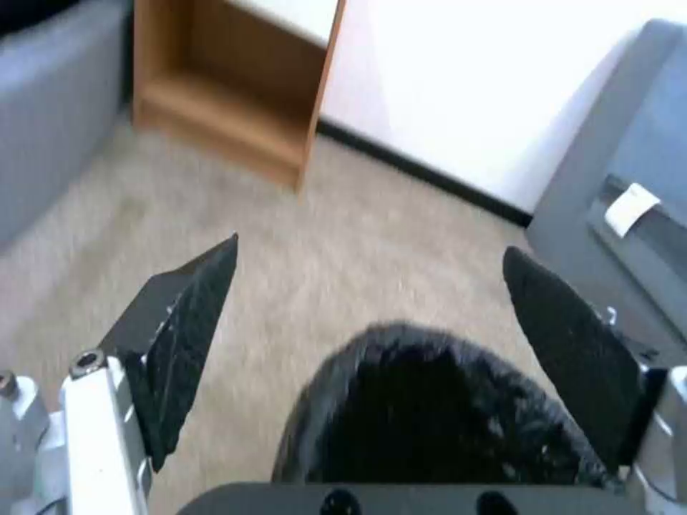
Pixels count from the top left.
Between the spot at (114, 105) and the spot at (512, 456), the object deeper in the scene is the spot at (114, 105).
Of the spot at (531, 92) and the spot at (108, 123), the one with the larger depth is the spot at (531, 92).
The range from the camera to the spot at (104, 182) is 63.9 centimeters.
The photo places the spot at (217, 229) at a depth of 67.7 centimeters.
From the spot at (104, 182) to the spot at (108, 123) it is 13.0 centimeters.
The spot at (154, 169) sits 71.3 centimeters from the camera.
